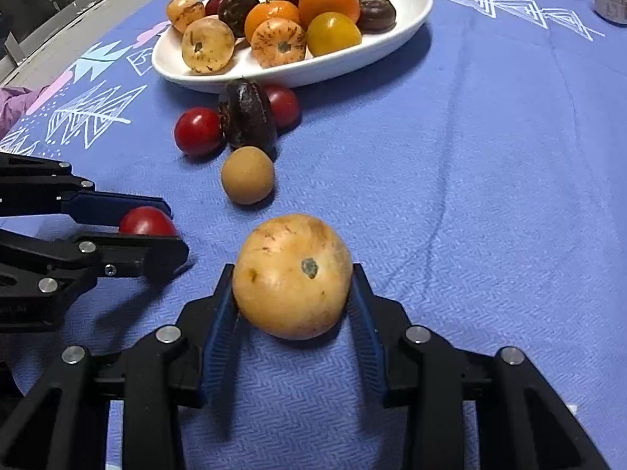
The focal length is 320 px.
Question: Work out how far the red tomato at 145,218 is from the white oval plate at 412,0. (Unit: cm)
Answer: They're about 27.2 centimeters apart.

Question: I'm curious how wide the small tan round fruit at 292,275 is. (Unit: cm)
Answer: 3.9 centimeters, roughly.

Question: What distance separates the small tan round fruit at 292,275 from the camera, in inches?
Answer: Close to 3.8 inches.

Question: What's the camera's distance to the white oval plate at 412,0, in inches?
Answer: About 9.3 inches from the camera.

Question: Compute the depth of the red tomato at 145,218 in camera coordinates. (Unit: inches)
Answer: It's roughly 5.6 inches from the lens.

